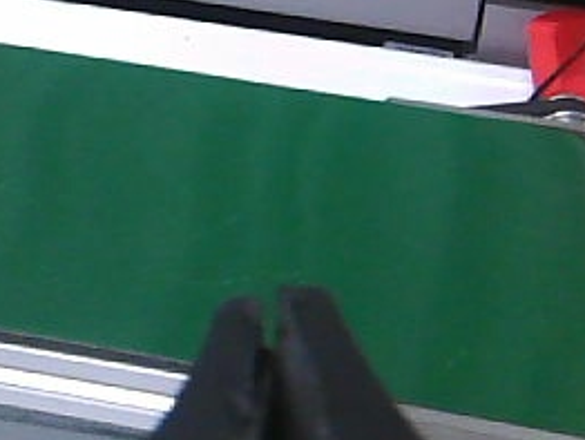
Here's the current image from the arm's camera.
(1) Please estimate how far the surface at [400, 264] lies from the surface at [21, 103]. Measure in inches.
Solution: 6 in
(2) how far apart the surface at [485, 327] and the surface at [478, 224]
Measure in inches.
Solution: 2 in
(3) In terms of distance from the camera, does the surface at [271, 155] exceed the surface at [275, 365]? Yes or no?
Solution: Yes
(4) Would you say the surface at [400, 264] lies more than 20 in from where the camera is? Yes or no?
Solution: No
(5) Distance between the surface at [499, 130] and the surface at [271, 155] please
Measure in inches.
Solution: 3 in
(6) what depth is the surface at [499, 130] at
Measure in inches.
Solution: 15 in
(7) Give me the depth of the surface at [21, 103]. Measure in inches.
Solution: 14 in
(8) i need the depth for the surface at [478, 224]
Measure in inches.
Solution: 13 in
